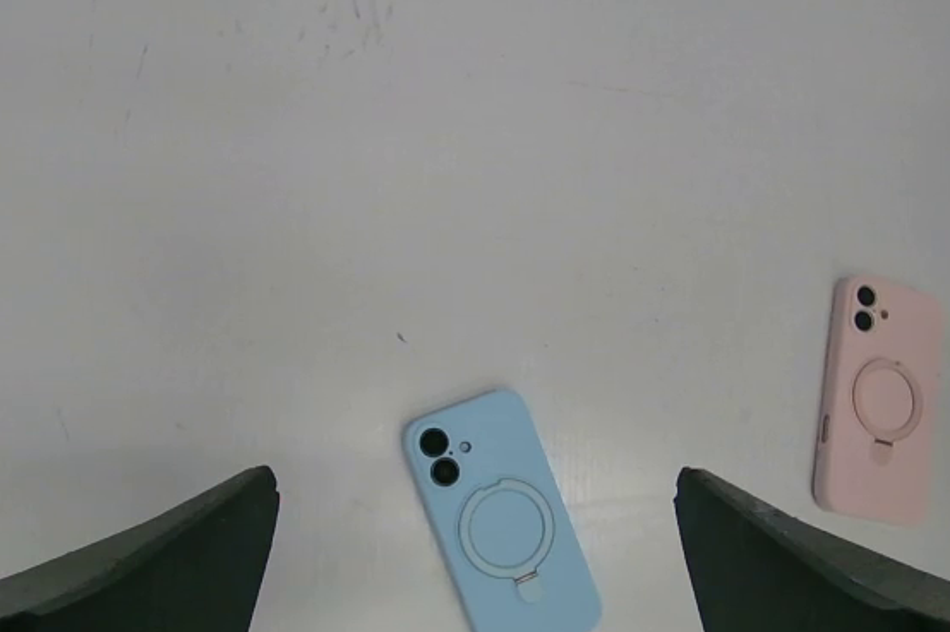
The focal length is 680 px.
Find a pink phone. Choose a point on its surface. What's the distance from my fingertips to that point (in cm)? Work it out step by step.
Where the fingertips would meet: pixel (475, 482), depth ≈ 14.9 cm
Pink phone: pixel (873, 461), depth ≈ 45.1 cm
Ahead = object depth - fingertip depth = 45.1 - 14.9 = 30.2 cm
Right of the fingertips ≈ 26.6 cm
Down from the fingertips ≈ 2.1 cm
Total distance = √(ahead² + right² + down²) = √(30.2² + 26.6² + 2.1²) = 40.3 cm
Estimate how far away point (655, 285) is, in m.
0.428
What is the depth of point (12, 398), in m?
0.339
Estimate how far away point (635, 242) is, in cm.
42.8
